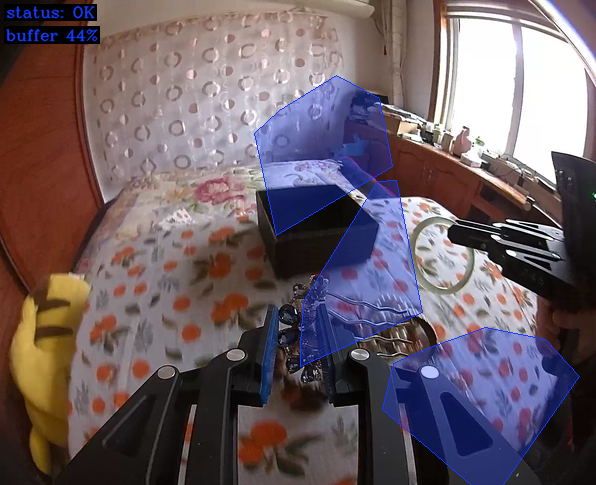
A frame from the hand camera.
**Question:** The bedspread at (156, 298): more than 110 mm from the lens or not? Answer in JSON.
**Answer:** {"estimate": true}

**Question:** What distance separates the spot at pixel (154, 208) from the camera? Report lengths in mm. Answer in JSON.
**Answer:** {"estimate_mm": 891}

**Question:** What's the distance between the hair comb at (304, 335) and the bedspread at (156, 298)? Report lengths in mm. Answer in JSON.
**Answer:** {"estimate_mm": 201}

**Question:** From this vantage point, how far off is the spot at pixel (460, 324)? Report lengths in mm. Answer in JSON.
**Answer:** {"estimate_mm": 212}

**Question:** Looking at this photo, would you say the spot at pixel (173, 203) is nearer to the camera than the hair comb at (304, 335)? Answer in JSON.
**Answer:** {"estimate": false}

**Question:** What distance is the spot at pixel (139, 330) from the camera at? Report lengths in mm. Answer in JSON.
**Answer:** {"estimate_mm": 192}

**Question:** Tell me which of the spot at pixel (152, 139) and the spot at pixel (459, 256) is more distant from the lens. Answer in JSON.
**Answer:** {"estimate": "spot at pixel (152, 139)"}

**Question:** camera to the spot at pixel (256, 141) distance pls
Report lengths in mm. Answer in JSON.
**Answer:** {"estimate_mm": 1908}

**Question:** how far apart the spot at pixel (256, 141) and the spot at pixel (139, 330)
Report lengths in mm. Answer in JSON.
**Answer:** {"estimate_mm": 2053}

